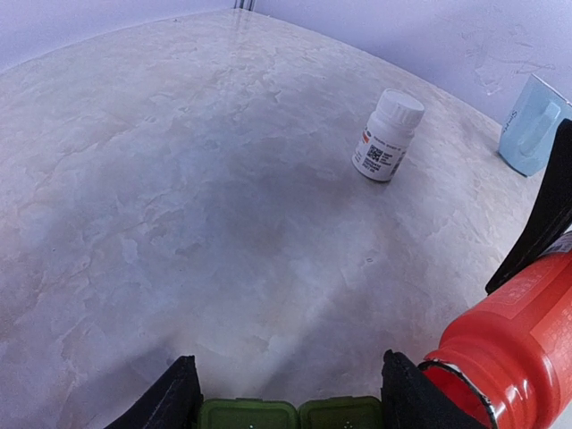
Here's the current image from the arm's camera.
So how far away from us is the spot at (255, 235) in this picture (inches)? 6.1
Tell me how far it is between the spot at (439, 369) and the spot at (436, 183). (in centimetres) 19.2
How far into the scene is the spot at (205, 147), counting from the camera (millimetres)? 194
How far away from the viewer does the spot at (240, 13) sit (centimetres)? 49.1
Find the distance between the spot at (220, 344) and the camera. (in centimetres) 11.4
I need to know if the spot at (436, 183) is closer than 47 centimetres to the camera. yep
